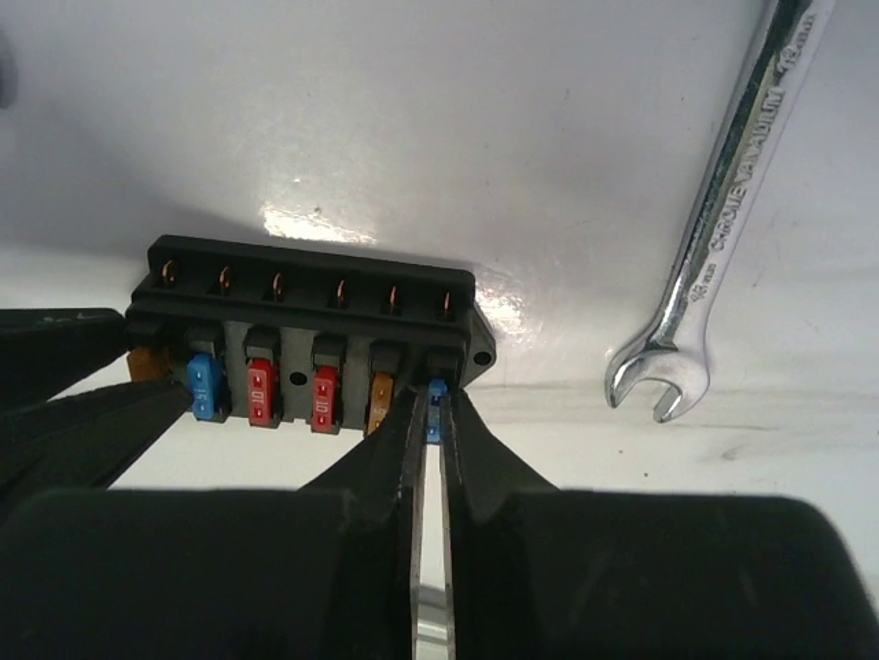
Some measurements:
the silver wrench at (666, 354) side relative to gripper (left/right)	Right
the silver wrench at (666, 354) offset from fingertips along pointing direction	2.5 cm
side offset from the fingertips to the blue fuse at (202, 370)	Left: 5.9 cm
